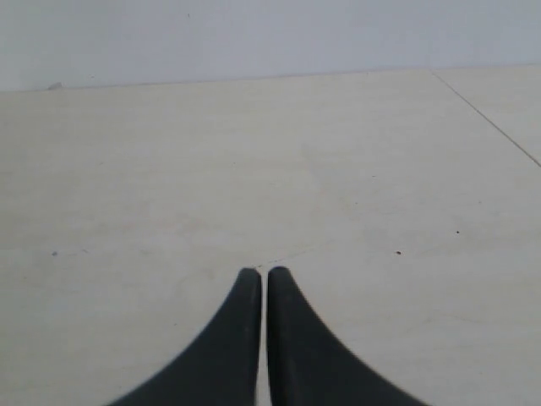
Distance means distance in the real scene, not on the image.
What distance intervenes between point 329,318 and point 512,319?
133mm

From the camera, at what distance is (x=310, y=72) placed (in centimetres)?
67.4

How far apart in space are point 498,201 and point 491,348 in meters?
0.177

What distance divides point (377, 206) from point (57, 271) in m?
0.290

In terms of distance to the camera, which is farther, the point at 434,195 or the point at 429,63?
the point at 429,63

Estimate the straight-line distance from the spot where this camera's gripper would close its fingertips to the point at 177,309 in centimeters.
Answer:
21.2

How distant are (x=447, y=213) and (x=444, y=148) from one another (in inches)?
4.91

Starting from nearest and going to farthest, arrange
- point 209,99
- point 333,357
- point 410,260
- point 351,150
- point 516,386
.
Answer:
point 333,357
point 516,386
point 410,260
point 351,150
point 209,99

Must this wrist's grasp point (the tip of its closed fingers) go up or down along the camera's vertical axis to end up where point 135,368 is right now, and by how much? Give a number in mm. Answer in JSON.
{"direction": "down", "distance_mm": 88}

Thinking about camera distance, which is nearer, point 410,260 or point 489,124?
point 410,260

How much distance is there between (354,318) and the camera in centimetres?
30.5

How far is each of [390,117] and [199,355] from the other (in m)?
0.535

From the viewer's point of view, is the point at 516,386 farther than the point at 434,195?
No

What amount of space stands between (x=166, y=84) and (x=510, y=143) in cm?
48.7

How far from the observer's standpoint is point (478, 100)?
23.81 inches

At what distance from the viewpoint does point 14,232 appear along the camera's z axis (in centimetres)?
38.1

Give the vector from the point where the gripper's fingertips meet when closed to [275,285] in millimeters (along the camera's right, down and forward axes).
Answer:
(2, -7, -16)

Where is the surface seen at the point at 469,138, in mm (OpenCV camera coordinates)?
(246, -57, 517)

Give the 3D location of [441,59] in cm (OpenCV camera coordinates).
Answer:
(28.4, -20.6, 69.2)

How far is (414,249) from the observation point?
1.188ft

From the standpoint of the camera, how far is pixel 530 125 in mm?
543

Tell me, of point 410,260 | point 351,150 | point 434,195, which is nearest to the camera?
point 410,260

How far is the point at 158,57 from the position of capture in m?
0.626

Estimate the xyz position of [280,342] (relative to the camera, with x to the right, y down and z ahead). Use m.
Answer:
(0.002, 0.030, 0.080)

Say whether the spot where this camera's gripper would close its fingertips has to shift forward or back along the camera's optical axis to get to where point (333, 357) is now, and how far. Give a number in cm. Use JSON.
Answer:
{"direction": "back", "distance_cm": 4.6}

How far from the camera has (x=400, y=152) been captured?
0.490 meters

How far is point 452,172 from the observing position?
45.7cm
